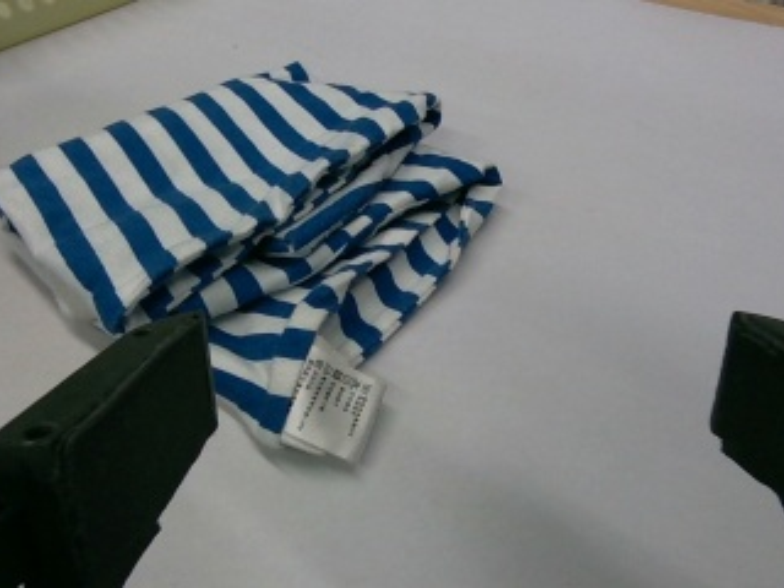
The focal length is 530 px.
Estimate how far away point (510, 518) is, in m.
0.13
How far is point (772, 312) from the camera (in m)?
0.17
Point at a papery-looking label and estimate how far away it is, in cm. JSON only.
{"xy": [334, 412], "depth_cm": 14.6}
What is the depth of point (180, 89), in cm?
30.5
